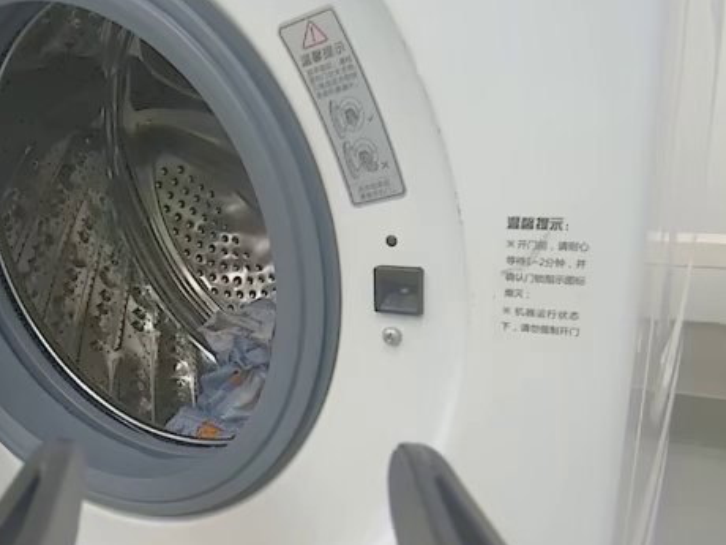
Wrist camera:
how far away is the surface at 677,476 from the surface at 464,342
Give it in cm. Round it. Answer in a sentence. It's about 79 centimetres.
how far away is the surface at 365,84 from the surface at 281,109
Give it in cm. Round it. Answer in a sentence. It's about 4 centimetres.
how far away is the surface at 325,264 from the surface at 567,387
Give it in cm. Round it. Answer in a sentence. It's about 12 centimetres.
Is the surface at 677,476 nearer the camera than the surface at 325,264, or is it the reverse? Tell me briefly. The surface at 325,264, I think.
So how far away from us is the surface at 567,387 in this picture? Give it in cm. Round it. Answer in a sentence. It's roughly 32 centimetres from the lens.
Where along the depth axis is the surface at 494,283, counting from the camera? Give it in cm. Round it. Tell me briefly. Around 32 centimetres.
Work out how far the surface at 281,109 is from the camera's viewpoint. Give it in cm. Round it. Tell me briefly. Somewhere near 36 centimetres.
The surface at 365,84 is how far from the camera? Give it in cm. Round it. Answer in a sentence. The surface at 365,84 sits about 34 centimetres away.
